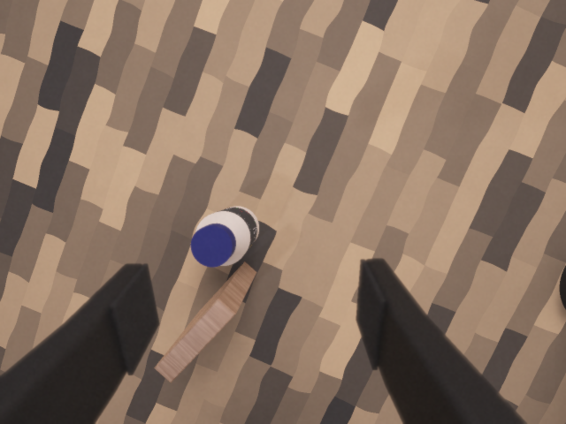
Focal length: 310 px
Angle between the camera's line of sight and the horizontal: 84°
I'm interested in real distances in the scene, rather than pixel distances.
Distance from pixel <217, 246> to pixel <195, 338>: 6.5 centimetres
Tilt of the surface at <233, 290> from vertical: 0°
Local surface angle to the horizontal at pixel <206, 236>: 0°
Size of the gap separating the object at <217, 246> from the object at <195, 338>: 1.3 centimetres
